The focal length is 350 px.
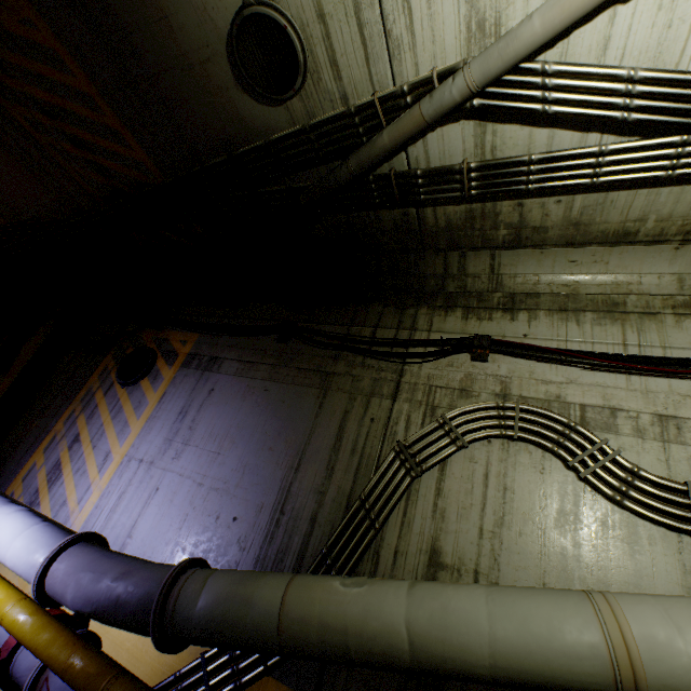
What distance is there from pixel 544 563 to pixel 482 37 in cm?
464

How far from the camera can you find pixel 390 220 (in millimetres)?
4891

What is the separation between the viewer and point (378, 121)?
3707 millimetres

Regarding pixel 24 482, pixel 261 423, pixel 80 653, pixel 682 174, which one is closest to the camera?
pixel 80 653

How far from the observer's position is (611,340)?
3.99 meters

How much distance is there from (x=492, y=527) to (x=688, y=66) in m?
4.24

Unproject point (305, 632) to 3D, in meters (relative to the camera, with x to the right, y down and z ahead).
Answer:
(-0.27, 1.93, 2.32)

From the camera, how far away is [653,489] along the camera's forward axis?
305 cm

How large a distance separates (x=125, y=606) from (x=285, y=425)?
237cm

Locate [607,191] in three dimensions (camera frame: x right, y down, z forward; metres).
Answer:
(2.82, -1.66, 3.72)

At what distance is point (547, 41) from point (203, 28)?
3311 millimetres

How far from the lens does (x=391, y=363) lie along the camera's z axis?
475 centimetres

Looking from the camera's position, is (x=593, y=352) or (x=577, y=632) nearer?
(x=577, y=632)

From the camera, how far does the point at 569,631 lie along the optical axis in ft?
6.36

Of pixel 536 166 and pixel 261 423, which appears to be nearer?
pixel 536 166

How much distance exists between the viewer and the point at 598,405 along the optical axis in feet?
12.0

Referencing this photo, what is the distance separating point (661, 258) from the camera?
162 inches

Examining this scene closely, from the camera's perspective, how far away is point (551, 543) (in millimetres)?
3133

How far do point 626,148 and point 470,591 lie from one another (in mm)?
4032

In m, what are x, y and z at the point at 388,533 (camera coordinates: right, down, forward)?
(0.44, 1.96, 3.59)

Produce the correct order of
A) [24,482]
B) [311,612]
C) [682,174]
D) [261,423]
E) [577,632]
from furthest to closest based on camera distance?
[24,482], [261,423], [682,174], [311,612], [577,632]

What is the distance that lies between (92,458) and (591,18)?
789cm

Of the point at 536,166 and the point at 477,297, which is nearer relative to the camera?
the point at 536,166
